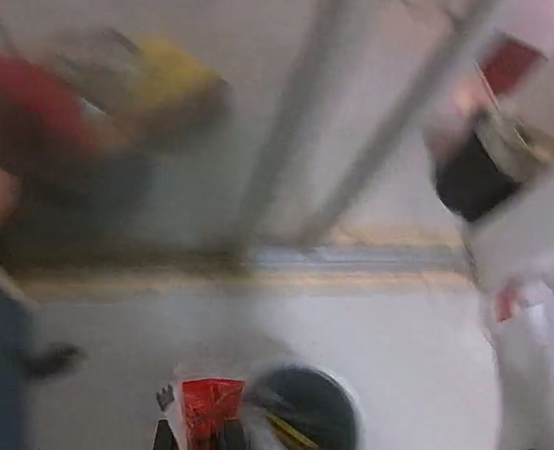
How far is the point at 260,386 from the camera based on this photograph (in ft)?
2.558

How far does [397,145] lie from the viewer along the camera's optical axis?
64.6 cm

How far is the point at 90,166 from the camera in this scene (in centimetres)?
60.3

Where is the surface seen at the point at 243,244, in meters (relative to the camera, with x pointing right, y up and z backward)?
(-0.071, -0.042, -0.943)

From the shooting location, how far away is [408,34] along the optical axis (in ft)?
1.556

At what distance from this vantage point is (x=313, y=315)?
1019 mm

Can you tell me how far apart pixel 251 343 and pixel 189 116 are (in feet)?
1.885

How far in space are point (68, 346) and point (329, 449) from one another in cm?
58.3

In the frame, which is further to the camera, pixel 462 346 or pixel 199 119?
pixel 462 346

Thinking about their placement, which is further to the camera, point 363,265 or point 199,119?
point 363,265

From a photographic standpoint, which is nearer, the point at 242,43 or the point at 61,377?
the point at 242,43

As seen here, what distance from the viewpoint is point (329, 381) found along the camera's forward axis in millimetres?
691

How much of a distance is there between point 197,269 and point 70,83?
609mm

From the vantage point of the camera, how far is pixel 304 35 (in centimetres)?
43.4

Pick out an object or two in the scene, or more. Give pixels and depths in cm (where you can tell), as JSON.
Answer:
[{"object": "dark bucket", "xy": [475, 172], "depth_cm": 108.7}, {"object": "round trash bin", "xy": [312, 426], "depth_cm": 73.4}, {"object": "red wrapper", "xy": [203, 404]}]

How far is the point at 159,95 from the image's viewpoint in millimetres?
501

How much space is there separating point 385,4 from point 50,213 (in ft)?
2.006

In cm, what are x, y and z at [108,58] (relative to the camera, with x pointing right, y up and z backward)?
(-17.1, 18.7, -43.1)
